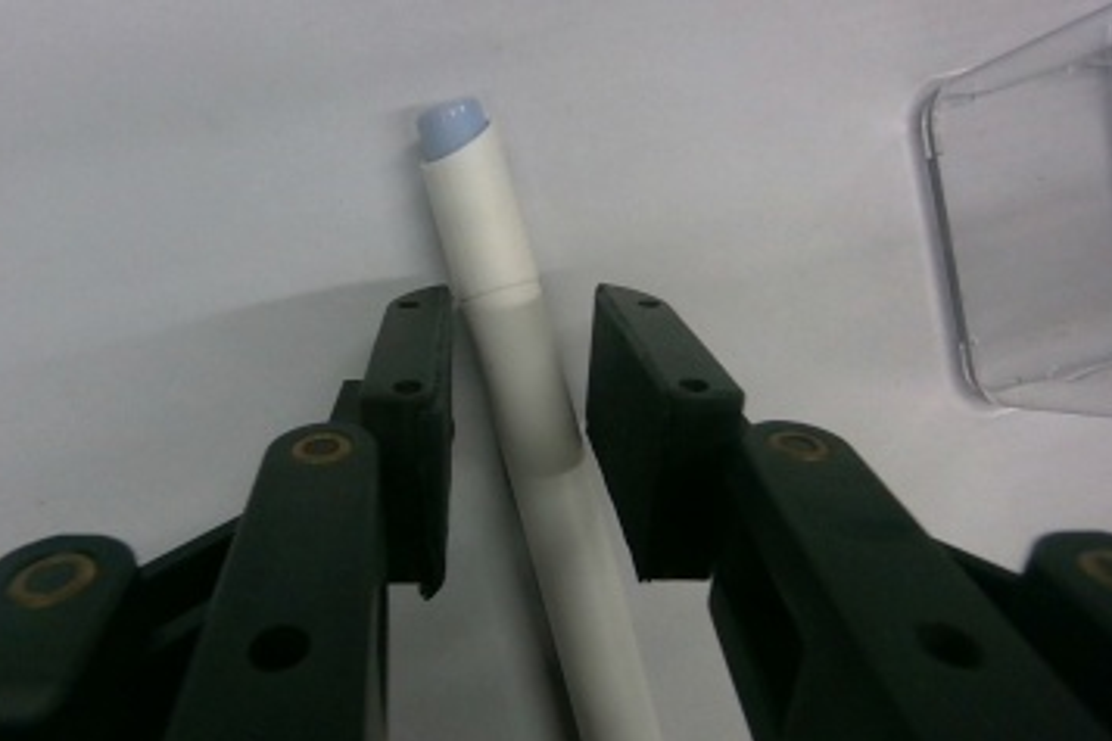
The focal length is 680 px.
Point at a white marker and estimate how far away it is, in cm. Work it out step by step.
Pixel: (465, 169)
Edges: (499, 439), (574, 417)
Size in pixels = √((574 - 499)² + (439 - 417)²) = 78 px
True size ≈ 1.1 cm
Depth = focal length × true size / size in pixels = 680 × 1.1 / 78 = 9.6 cm
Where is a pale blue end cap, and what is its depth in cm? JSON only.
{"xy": [450, 122], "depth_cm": 9.3}
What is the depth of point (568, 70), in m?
0.114
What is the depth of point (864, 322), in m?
0.125
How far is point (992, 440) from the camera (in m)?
0.130
